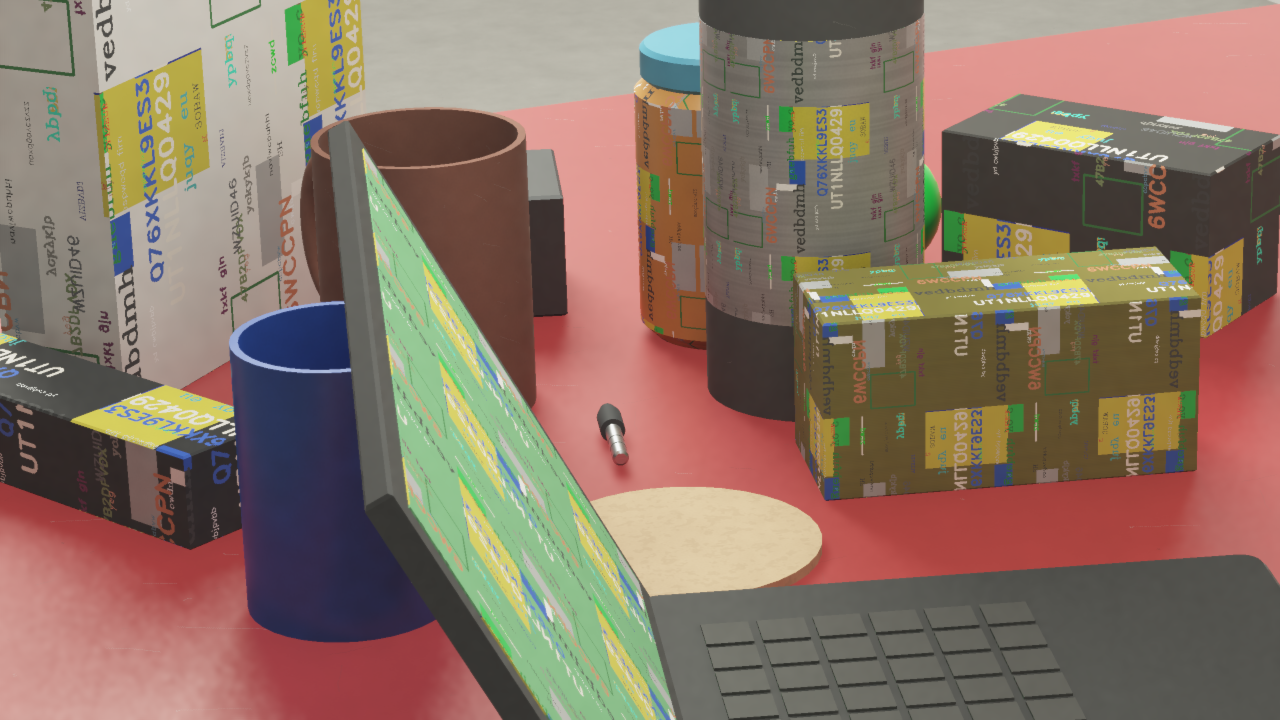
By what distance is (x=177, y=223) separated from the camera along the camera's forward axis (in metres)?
1.458

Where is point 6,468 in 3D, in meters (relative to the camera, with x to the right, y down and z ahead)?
(-0.242, 0.041, 1.381)

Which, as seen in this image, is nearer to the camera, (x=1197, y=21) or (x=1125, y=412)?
(x=1125, y=412)

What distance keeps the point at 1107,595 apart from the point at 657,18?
12.402 feet

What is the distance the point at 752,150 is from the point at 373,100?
10.705ft

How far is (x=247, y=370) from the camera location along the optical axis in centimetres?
122.0

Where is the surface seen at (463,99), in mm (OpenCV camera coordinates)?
(-225, -333, 4615)

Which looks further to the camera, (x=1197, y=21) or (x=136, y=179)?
(x=1197, y=21)

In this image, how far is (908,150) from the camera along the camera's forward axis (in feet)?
4.606

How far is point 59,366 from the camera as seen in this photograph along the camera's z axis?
4.594ft

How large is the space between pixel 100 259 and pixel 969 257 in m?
0.379

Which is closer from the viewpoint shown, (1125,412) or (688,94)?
(1125,412)

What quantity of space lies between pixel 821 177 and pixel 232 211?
26.1 centimetres

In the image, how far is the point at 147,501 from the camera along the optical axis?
132.8 cm

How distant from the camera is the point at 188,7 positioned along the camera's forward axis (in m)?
1.444

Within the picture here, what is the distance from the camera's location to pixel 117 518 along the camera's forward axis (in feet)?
4.406

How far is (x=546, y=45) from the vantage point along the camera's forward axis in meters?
4.851

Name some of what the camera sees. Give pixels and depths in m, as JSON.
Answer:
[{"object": "coaster", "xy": [710, 539], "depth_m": 1.305}, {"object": "plug", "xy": [613, 432], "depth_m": 1.397}]
